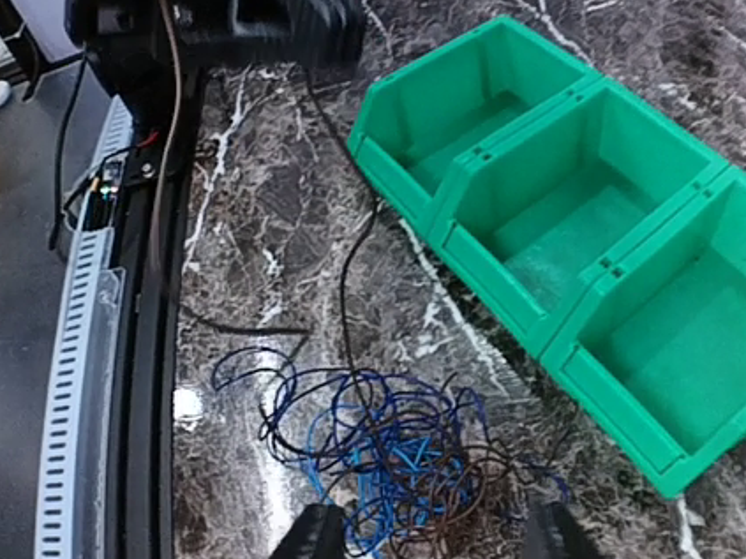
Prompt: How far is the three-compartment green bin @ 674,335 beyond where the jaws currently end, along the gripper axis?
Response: 10.1 in

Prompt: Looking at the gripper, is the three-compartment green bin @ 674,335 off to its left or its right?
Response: right

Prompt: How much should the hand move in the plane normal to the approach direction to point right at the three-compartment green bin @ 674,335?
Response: 6.5 in to the right; 5.9 in down

